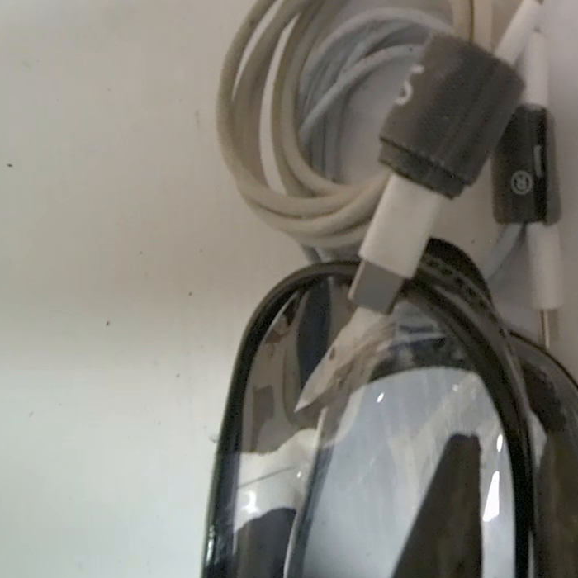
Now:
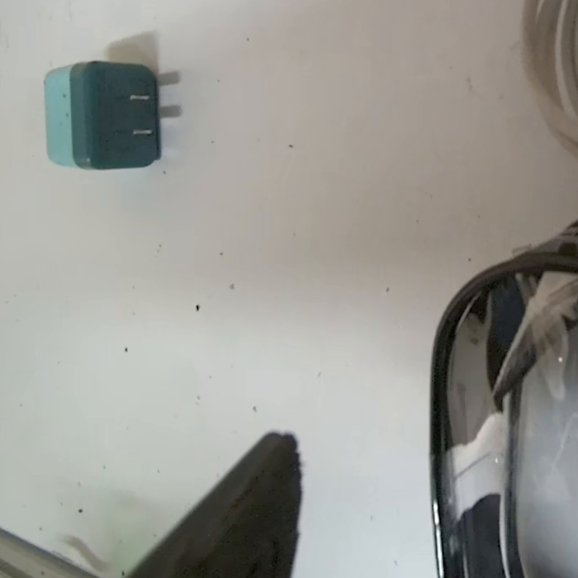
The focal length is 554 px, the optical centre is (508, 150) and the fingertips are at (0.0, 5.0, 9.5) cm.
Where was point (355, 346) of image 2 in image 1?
[72, 384]
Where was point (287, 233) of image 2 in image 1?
[0, 261]
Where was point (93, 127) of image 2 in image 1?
out of view
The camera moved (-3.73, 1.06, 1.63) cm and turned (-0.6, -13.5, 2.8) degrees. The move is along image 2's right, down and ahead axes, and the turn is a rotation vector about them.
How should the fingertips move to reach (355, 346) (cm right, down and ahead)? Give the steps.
In image 1: (72, 384)
Lens distortion: small
Without the rotation = (72, 384) rotated by (0.6, 13.5, -2.8) degrees = (264, 362)
Shift in x = 264 - 355 = -91 px
Pixels from centre = 264 - 508 = -244 px
Depth = (focal length × move right - pixels from centre × move ahead) / shift = (554 × (-3.73) - (-244) × 1.63) / (-91) = (-2066.42 - (-397.72)) / (-91) = -1668.7 / (-91) = 18.3 cm
Right of the camera ≈ -5.1 cm
Down from the camera ≈ 6.1 cm
From the fingertips = (right, down, depth) - fingertips = (-5.1, 6.1, 18.3) - (0.0, 5.0, 9.5) = (-5.1, 1.1, 8.8) cm
Would closing now pinch that exact spot? no
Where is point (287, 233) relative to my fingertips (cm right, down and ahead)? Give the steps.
In image 1: (0, 261)
Lens distortion: small
Without the rotation = (0, 261) rotated by (0.6, 13.5, -2.8) degrees = (206, 256)
Shift in x = 206 - 287 = -81 px
Pixels from centre = 206 - 508 = -302 px
Depth = (focal length × move right - pixels from centre × move ahead) / shift = (554 × (-3.73) - (-302) × 1.63) / (-81) = (-2066.42 - (-492.26)) / (-81) = -1574.16 / (-81) = 19.4 cm
Right of the camera ≈ -7.8 cm
Down from the camera ≈ 2.7 cm
From the fingertips = (right, down, depth) - fingertips = (-7.8, 2.7, 19.4) - (0.0, 5.0, 9.5) = (-7.8, -2.3, 9.9) cm
Would closing now pinch that exact spot? no
